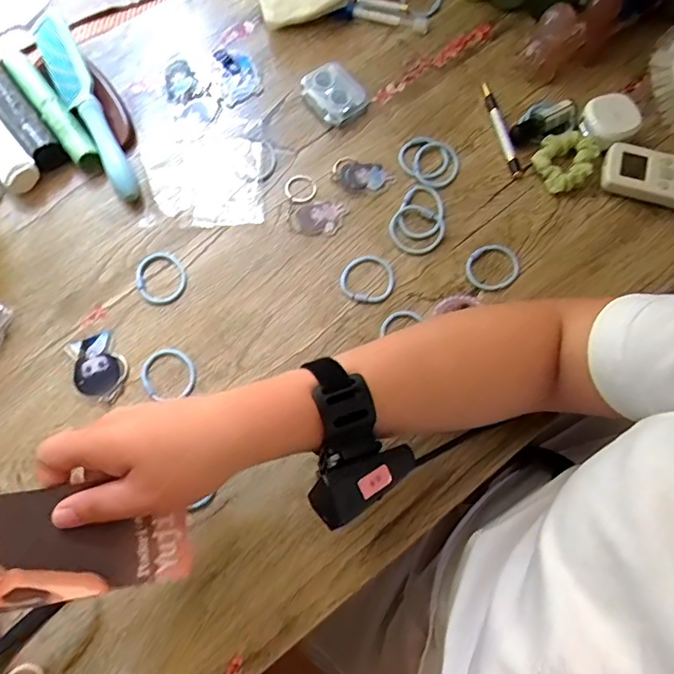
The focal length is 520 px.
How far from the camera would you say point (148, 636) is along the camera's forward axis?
1.282 ft

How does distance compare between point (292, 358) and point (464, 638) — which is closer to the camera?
point (464, 638)

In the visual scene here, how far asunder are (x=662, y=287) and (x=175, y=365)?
0.454 metres

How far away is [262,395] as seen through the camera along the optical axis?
0.319m

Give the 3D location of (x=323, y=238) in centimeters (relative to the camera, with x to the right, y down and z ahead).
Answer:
(-1.3, -9.3, 49.4)

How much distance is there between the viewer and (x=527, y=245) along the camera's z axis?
496 millimetres

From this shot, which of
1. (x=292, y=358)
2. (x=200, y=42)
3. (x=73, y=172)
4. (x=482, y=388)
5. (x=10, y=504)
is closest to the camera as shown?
(x=10, y=504)

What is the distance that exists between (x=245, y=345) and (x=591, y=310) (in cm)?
27.9

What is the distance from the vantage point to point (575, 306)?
369 mm

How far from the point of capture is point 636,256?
0.496 metres

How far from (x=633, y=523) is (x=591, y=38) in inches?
21.12

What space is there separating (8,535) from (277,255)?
11.83 inches

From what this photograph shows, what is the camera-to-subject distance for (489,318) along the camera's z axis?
1.203 ft

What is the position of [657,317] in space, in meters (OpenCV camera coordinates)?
(0.193, -0.012, 0.313)

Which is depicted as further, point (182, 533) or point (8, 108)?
point (8, 108)

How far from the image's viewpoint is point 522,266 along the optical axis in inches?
19.46

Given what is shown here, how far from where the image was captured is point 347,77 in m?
0.534

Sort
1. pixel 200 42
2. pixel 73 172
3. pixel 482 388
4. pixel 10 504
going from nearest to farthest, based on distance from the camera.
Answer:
pixel 10 504
pixel 482 388
pixel 73 172
pixel 200 42

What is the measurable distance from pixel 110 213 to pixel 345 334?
0.842 ft

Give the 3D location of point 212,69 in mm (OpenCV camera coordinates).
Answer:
(-132, -283, 549)

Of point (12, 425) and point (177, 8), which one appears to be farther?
point (177, 8)

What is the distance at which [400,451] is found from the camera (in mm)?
349

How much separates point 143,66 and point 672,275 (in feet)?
1.877
